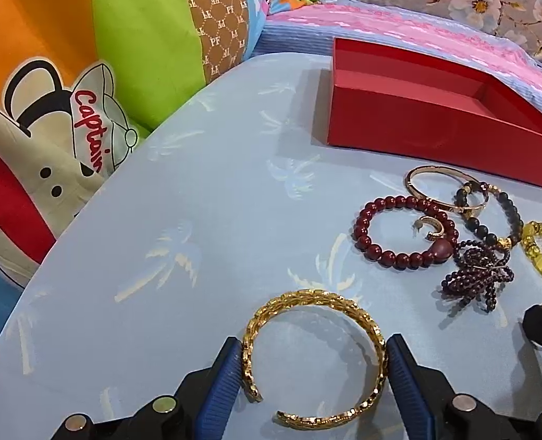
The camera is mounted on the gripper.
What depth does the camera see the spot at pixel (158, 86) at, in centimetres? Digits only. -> 29.0
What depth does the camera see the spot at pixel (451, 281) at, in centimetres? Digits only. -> 13.9
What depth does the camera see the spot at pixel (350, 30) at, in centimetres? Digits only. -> 51.7
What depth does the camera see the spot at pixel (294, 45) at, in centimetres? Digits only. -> 53.4
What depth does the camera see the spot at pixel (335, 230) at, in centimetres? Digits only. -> 17.7
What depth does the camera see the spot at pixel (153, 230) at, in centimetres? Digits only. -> 17.5
